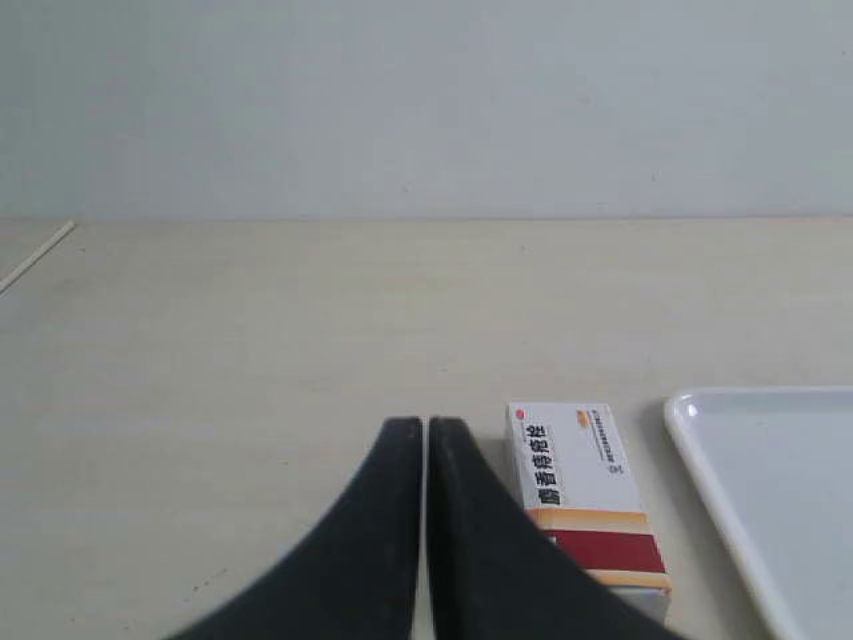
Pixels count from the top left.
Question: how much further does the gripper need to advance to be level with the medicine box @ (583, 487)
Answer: around 14.6 centimeters

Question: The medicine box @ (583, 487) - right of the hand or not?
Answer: yes

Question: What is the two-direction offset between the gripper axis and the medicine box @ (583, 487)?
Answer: right by 7.0 centimeters, down by 11.5 centimeters

